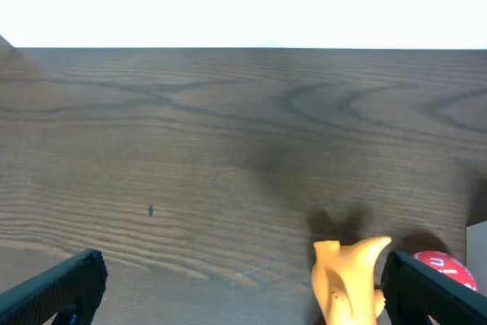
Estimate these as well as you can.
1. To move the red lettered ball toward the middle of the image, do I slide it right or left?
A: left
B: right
A
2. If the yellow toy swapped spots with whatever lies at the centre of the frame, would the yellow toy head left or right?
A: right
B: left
B
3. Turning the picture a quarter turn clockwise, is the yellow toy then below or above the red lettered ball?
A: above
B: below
A
